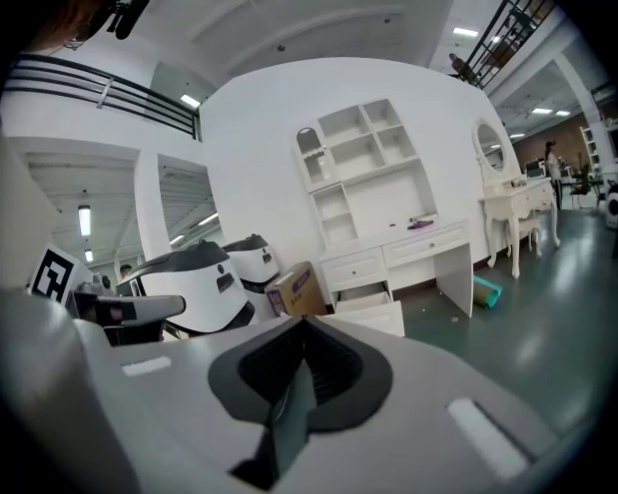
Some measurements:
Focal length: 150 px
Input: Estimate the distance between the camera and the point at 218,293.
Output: 64 centimeters
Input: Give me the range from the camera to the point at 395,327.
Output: 63 centimeters
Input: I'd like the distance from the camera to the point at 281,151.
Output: 143 centimeters
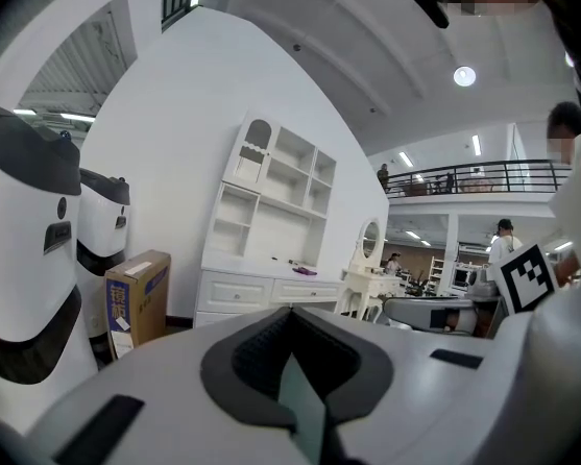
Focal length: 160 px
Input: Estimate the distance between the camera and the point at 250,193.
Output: 112 centimeters
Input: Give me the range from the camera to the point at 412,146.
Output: 379 centimeters
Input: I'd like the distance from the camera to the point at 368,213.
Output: 227 centimeters
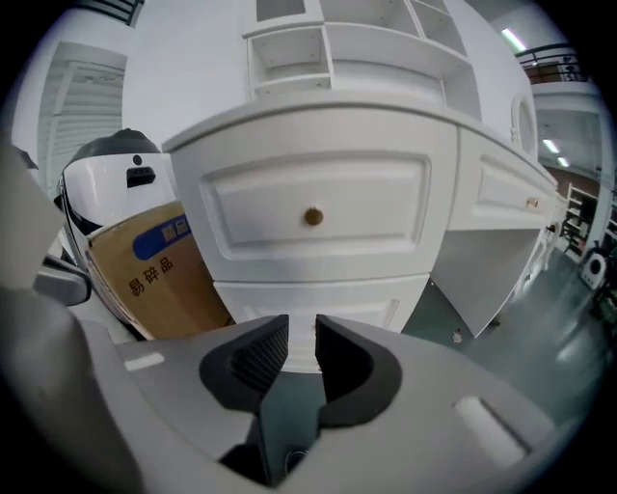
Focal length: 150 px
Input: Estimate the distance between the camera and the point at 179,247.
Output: 38 centimeters
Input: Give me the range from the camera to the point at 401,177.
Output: 14 centimeters
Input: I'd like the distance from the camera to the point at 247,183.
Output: 16 centimeters
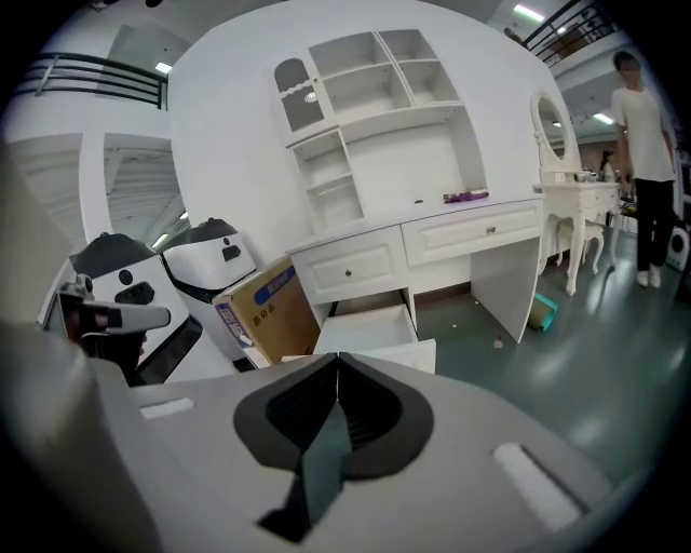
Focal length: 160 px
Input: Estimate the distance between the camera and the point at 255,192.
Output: 101 centimeters
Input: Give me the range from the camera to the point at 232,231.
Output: 96 centimeters
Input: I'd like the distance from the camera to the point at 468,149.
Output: 66 centimeters
